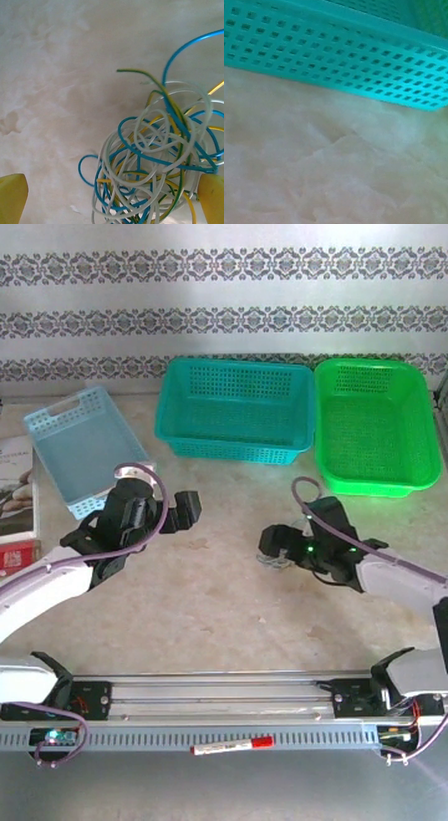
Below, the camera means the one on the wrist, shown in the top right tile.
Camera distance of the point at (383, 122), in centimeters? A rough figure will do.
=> 38 centimeters
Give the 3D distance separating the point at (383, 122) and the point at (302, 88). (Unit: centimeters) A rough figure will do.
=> 8 centimeters
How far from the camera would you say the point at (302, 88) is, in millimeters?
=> 354 millimeters
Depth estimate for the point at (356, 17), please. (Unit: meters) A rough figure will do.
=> 0.26 meters
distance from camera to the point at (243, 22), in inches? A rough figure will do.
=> 11 inches
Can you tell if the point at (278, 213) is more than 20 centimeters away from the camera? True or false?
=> true
